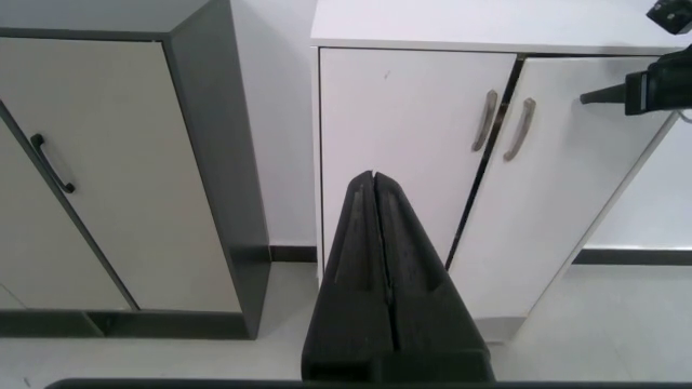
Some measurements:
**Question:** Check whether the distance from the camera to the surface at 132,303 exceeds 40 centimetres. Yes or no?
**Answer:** Yes.

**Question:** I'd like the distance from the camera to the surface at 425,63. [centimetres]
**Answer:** Roughly 49 centimetres.

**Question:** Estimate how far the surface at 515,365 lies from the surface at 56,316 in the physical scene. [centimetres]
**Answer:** Looks like 130 centimetres.

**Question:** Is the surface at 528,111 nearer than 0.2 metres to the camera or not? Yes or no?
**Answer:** No.

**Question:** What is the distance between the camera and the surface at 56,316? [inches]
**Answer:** Close to 39 inches.

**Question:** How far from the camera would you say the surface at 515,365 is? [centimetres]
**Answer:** Depth: 102 centimetres.

